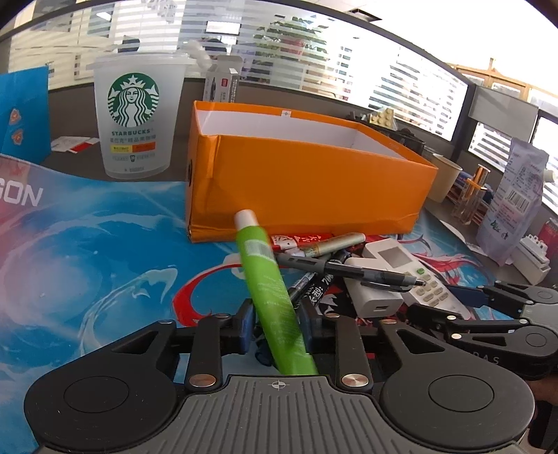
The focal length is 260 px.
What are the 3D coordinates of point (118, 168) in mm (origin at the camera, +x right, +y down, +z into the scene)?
(-227, -102, 305)

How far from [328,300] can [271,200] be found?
10.1cm

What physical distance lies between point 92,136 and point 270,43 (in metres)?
0.449

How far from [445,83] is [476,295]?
25.84 inches

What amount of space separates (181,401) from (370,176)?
0.256 metres

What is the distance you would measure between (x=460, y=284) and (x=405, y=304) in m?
0.123

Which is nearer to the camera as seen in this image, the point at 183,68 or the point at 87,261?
the point at 87,261

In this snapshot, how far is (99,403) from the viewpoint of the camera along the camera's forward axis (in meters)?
0.042

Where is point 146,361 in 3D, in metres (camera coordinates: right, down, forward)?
(-0.039, 0.035, 0.063)

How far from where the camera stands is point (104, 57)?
0.677ft

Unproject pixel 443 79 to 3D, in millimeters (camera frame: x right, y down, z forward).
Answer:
(454, -451, 514)

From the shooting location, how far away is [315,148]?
0.214m

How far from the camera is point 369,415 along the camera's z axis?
4.6 cm

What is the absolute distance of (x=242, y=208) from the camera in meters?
0.229

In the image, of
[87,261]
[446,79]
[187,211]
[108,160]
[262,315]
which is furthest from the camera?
[446,79]

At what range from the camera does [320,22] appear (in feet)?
1.358

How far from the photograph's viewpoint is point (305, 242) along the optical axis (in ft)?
0.840

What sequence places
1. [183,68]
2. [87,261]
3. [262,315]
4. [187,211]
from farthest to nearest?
[183,68] > [187,211] > [87,261] > [262,315]

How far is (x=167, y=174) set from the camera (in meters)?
0.347

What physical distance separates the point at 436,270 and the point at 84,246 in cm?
39.1

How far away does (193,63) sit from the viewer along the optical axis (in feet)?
0.908

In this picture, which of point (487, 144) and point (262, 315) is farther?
point (487, 144)

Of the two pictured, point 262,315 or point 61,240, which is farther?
point 61,240
